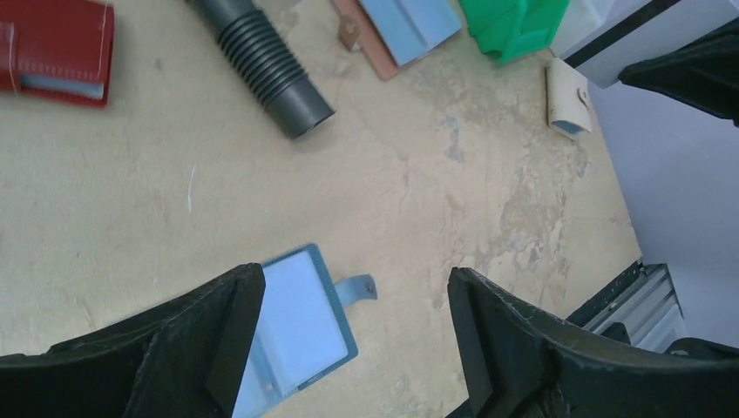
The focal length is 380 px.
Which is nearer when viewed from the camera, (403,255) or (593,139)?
(403,255)

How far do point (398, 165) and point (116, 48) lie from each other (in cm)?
25.5

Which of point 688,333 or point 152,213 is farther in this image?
point 688,333

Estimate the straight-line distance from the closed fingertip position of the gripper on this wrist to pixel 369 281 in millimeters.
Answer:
157

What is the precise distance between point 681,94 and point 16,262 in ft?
1.496

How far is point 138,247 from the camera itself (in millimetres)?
257

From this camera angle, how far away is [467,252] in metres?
0.420

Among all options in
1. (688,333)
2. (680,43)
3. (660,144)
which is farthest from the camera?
(688,333)

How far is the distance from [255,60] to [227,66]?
40mm

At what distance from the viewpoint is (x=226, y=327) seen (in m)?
0.109

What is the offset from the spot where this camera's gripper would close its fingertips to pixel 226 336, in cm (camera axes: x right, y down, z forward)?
(-3.6, 1.2, -3.9)

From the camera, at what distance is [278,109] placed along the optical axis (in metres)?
0.300

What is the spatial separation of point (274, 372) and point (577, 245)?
0.450m

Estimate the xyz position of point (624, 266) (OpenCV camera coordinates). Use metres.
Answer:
(0.400, 0.089, 0.596)

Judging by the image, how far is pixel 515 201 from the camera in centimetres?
47.8

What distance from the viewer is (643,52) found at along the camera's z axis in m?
0.259

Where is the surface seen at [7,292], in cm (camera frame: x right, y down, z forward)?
(-21.6, 4.8, 21.9)

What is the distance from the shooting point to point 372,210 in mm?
363

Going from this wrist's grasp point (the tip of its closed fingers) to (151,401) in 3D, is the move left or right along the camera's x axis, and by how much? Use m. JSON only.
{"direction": "left", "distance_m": 0.036}

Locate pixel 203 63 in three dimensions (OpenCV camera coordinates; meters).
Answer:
(-0.138, -0.119, 0.302)

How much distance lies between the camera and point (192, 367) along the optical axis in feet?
0.291

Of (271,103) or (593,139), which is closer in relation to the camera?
(271,103)

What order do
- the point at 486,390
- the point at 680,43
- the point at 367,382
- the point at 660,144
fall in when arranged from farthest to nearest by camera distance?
1. the point at 660,144
2. the point at 367,382
3. the point at 680,43
4. the point at 486,390

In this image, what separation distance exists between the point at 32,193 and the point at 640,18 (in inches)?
15.72

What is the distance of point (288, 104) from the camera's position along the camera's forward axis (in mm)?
297

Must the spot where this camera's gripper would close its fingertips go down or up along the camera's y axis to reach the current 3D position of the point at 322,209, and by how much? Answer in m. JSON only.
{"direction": "up", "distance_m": 0.025}

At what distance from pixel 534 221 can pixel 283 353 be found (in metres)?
0.359
